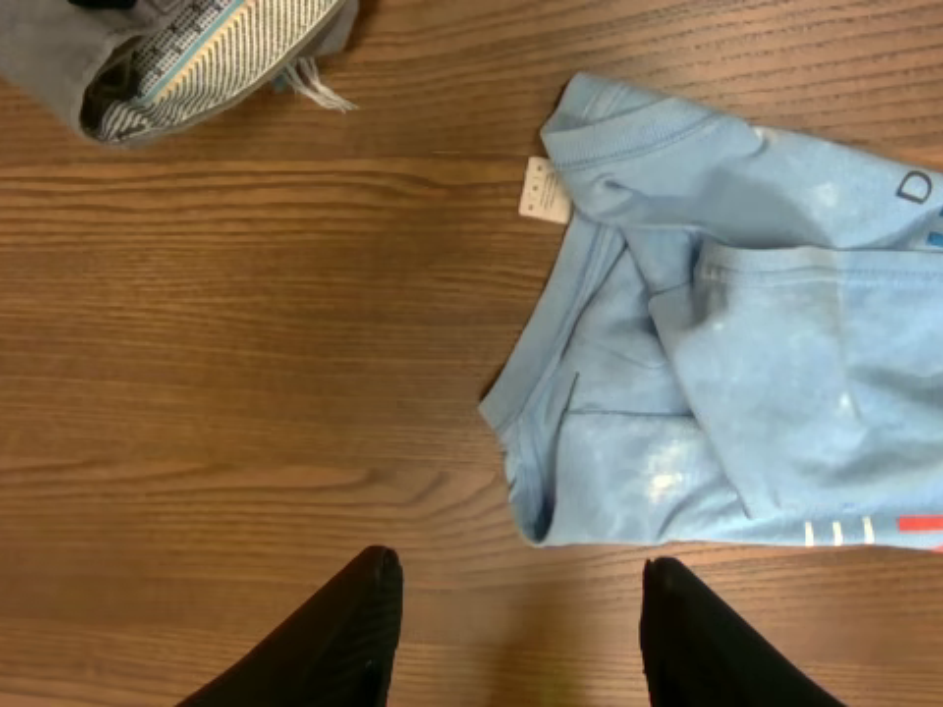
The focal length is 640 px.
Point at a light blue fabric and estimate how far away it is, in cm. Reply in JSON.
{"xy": [830, 364], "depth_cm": 30.3}
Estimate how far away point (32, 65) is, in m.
0.182
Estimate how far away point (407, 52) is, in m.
0.272
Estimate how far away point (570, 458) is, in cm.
33.3
